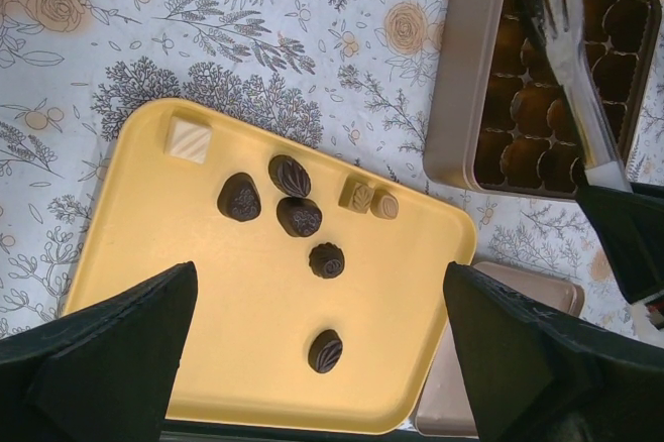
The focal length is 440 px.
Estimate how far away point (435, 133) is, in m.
0.360
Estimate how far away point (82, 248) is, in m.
0.282
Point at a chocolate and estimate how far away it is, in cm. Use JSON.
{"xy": [239, 204], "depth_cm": 30.0}
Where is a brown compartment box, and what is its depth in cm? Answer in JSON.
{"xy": [498, 104], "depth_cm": 34.5}
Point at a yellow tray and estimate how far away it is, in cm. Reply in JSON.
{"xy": [247, 383], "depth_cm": 34.9}
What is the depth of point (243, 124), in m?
0.294
